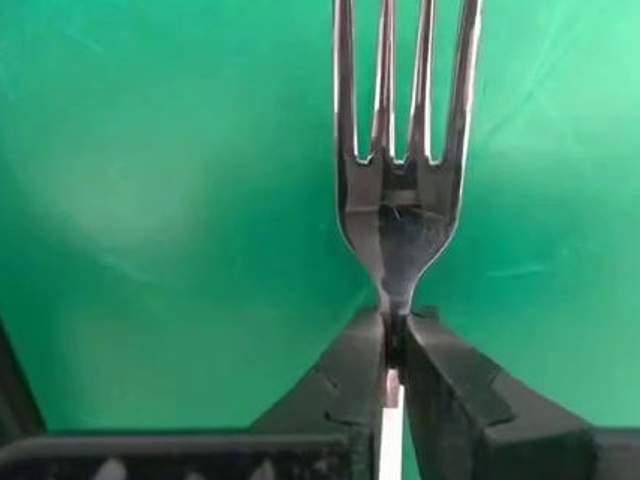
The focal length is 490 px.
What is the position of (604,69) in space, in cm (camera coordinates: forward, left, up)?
(11.2, -6.8, 4.1)

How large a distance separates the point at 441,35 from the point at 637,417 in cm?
12.5

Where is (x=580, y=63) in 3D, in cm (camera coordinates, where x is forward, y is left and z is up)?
(11.2, -6.2, 4.2)

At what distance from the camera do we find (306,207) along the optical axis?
0.129 m

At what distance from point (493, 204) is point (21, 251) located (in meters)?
0.133

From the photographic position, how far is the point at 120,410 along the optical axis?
6.19 inches

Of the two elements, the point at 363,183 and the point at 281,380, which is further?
the point at 281,380

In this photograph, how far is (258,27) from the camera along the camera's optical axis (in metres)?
0.117

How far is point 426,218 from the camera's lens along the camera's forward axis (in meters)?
0.099

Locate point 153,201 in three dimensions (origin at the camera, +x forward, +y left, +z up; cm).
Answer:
(13.5, 4.5, 1.0)

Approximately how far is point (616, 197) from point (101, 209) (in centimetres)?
13.8

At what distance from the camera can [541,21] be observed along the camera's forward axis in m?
0.110

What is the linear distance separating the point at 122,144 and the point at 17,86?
1.15 inches

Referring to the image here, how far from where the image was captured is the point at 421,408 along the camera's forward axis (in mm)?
80

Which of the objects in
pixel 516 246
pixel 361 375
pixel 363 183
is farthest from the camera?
pixel 516 246

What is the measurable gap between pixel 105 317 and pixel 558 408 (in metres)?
0.128

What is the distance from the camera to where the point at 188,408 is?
0.154 metres

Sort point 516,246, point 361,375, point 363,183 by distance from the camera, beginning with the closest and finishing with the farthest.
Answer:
point 361,375, point 363,183, point 516,246

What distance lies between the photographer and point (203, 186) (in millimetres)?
132

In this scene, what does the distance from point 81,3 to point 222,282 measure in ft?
0.255

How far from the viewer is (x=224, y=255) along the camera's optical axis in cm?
13.7

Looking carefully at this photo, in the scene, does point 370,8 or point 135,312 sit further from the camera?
point 135,312

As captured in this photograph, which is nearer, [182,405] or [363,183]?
[363,183]
